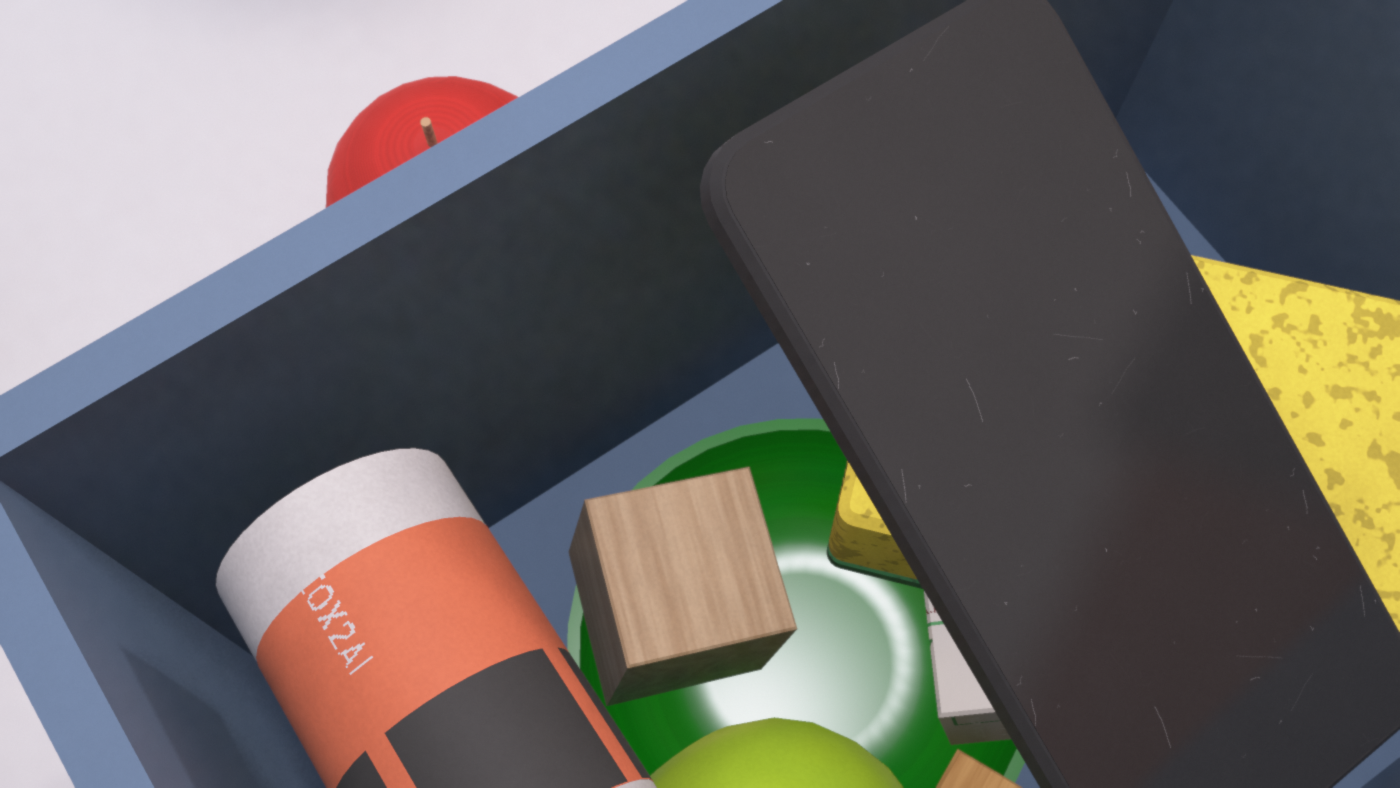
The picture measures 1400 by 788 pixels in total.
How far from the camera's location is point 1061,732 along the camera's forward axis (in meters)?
0.243

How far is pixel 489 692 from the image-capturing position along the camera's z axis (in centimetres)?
23.1

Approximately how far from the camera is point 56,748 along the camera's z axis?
218 mm

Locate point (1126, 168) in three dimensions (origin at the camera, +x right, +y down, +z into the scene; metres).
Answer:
(0.072, -0.038, 0.254)

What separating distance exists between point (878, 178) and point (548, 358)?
0.114 metres

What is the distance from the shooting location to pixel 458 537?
0.248 m

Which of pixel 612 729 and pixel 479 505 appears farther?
pixel 479 505

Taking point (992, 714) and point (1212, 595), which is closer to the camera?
point (1212, 595)

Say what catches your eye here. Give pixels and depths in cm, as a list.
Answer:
- block (679, 585): 33.2 cm

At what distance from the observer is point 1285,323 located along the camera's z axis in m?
0.292

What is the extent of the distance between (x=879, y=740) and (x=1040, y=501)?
151 millimetres

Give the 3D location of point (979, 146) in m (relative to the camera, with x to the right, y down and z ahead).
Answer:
(0.046, -0.040, 0.246)

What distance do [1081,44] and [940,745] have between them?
17.7cm

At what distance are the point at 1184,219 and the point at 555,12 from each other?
0.651 feet

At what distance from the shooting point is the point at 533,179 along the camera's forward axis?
263 millimetres

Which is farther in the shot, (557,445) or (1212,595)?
(557,445)

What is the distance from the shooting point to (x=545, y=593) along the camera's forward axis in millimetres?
397

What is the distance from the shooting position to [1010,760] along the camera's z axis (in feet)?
1.166
